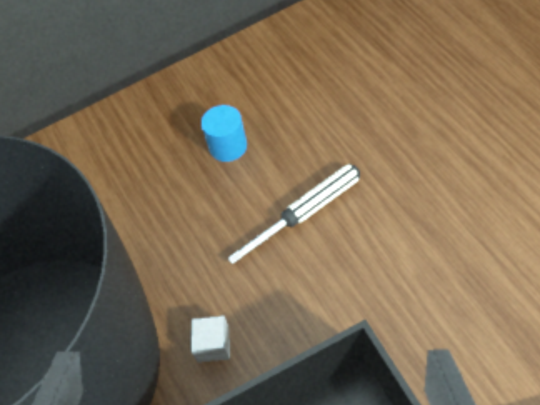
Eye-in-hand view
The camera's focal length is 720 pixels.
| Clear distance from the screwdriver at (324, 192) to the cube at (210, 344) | 53 mm |
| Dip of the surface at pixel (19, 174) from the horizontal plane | 89 deg |
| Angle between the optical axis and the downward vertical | 34 deg |
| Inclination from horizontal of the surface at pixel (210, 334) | 0 deg |
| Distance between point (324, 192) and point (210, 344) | 159 mm |
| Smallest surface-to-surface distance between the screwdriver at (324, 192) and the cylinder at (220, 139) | 77 mm |
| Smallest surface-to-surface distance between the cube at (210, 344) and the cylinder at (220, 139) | 162 mm |
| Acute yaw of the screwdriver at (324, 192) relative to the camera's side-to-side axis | 37 deg |
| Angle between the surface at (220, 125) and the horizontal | 1 deg |
